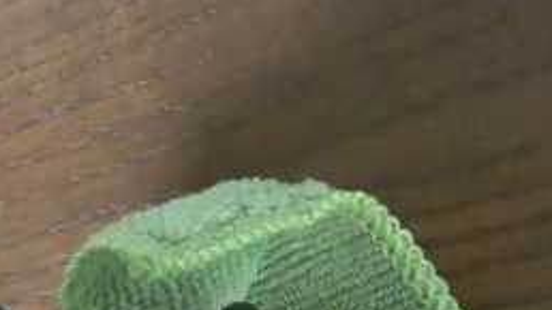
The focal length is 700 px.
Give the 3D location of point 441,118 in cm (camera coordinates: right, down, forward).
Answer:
(2.6, -0.6, 12.4)

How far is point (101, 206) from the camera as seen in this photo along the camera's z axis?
13.6 centimetres

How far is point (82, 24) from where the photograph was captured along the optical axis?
14.3 centimetres

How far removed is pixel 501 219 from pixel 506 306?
0.01 meters

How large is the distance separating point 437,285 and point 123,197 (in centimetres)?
5.8

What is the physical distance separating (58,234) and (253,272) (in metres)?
0.04

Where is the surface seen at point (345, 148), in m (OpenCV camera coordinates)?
(0.011, -0.001, 0.127)

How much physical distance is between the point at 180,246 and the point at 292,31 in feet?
0.16

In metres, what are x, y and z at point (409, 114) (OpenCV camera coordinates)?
(0.021, -0.007, 0.125)

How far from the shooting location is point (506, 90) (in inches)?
4.82

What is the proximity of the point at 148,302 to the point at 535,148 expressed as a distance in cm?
6.5

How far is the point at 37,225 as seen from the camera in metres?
0.14

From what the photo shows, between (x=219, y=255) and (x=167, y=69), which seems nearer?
(x=219, y=255)

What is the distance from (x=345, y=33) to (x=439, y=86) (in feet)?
0.06

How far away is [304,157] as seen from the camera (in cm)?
12.8

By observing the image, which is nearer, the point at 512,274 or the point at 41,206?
the point at 512,274

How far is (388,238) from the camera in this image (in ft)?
0.40

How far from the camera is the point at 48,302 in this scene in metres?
0.14

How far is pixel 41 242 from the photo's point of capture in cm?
13.9

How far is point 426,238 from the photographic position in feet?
0.40
